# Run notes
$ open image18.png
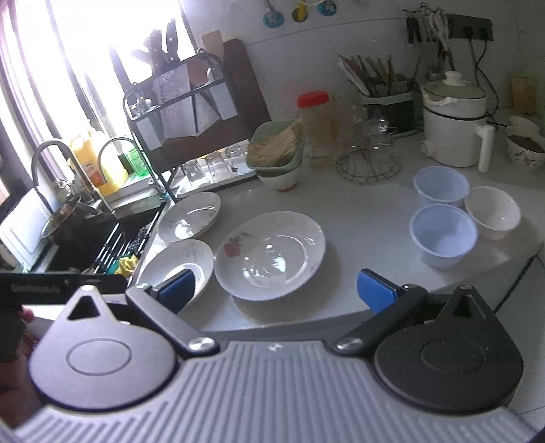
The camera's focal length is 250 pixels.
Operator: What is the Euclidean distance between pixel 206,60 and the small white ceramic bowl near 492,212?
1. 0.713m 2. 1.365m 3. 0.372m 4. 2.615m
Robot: 1
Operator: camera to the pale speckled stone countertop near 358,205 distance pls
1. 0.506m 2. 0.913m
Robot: 1
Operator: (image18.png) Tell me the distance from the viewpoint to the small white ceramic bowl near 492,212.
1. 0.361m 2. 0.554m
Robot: 1
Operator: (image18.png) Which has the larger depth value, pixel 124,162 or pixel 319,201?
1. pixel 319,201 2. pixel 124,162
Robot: 2
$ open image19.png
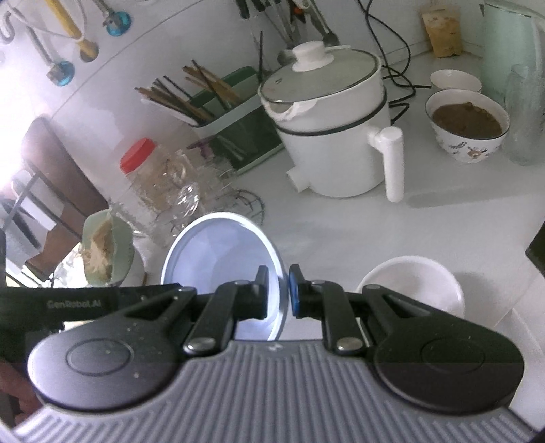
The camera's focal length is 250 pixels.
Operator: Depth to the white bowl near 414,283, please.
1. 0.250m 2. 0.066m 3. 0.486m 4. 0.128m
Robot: 1
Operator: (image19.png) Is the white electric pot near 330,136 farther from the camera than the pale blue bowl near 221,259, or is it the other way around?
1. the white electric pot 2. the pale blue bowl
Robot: 1
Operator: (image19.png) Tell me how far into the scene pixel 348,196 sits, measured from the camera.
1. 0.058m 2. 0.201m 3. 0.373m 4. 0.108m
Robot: 3
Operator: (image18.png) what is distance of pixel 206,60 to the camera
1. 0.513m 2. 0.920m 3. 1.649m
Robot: 1
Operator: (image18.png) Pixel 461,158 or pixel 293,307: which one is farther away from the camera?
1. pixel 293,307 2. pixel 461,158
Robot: 2
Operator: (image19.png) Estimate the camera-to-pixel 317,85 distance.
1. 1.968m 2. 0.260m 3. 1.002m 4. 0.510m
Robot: 2
